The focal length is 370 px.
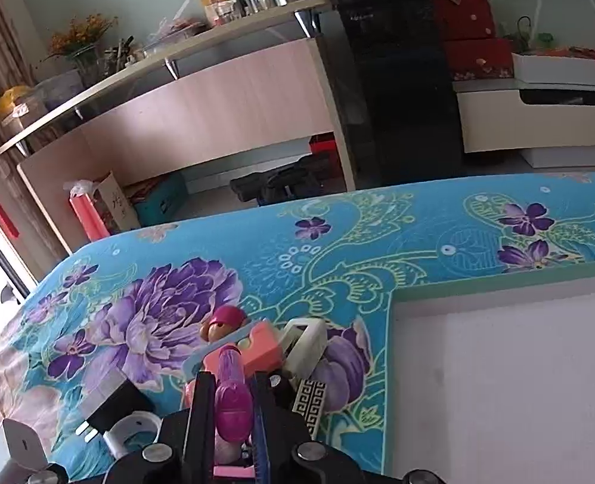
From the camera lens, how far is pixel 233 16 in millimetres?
1122

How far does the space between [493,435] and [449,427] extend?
31 mm

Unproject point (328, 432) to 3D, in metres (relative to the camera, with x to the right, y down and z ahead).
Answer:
(0.025, 0.124, 0.219)

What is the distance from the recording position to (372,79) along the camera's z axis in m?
1.15

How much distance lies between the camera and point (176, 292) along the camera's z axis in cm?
39.6

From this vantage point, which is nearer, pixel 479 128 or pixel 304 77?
pixel 479 128

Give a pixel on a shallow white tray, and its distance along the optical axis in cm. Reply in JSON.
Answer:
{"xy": [527, 415], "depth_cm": 18.1}

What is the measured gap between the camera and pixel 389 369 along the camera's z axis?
0.22m

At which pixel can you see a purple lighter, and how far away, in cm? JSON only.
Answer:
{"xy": [232, 400], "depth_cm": 10.0}

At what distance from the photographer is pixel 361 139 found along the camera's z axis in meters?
1.53

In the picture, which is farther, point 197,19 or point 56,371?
point 197,19

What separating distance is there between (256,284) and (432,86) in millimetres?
1083

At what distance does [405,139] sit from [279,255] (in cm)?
101.9

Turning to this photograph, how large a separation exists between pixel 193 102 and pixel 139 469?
1566 mm

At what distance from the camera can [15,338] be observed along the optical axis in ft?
1.24

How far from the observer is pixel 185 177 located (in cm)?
184.3

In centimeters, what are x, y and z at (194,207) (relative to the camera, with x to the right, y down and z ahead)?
(-49.6, -17.1, 172.3)

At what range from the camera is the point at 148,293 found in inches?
16.02

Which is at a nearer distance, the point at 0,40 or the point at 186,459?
the point at 186,459
